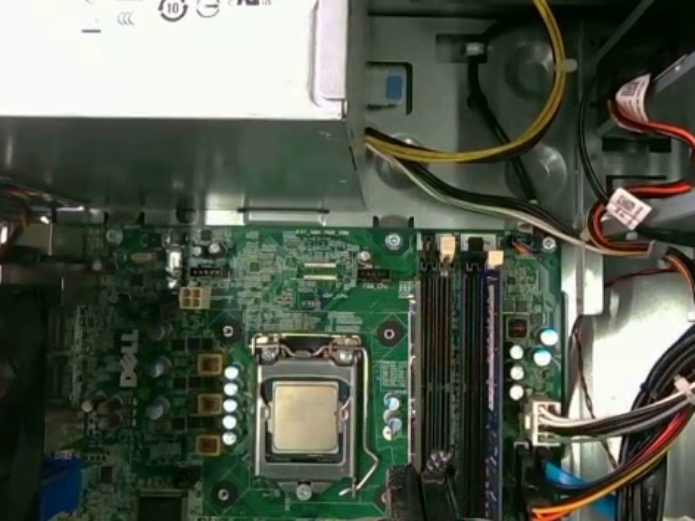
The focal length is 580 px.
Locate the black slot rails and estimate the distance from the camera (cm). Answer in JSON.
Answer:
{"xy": [473, 371], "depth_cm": 26.1}

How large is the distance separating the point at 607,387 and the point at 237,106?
227mm

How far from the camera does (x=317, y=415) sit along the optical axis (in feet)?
0.87

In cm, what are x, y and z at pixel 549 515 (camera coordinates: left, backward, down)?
(-8.2, -22.9, 10.3)

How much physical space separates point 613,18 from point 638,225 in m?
0.12

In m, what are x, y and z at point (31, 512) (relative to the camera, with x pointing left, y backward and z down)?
(0.115, -0.219, 0.093)

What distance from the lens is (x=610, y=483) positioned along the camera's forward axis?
8.39 inches

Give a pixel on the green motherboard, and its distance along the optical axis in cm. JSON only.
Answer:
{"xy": [339, 283], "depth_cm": 27.4}

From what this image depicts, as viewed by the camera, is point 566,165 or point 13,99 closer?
point 13,99

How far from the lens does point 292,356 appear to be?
0.27 metres

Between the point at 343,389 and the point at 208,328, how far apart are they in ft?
0.23

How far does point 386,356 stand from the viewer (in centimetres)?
27.0

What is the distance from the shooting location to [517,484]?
254 mm

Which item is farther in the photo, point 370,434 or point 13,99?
point 370,434

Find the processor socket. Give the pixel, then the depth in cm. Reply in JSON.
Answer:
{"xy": [304, 418], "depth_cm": 26.5}

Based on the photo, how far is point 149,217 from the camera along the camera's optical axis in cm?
28.5

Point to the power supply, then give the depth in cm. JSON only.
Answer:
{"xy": [121, 5], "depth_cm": 13.9}

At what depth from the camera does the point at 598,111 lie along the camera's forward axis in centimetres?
26.6

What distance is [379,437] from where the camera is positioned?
267 mm

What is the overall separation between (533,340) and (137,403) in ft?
0.61
